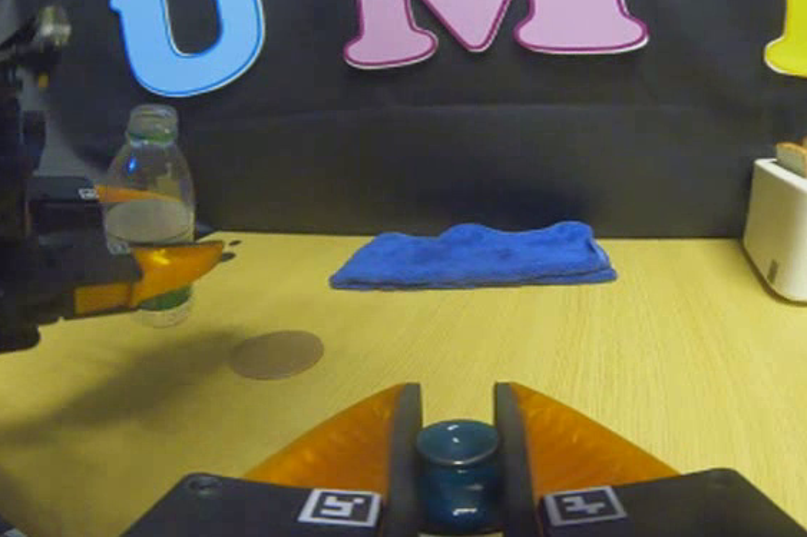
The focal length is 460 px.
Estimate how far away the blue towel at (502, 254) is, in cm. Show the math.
True size: about 32.9 cm
Opposite edges: (349, 261), (601, 250)
Apparent size = sqrt((601 - 349)^2 + (261 - 250)^2) = 252 px
Depth = focal length * true size / apparent size = 460 * 32.9 / 252 = 60.1 cm
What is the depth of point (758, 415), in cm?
26.4
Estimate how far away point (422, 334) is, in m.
0.452
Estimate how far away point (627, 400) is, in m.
0.318
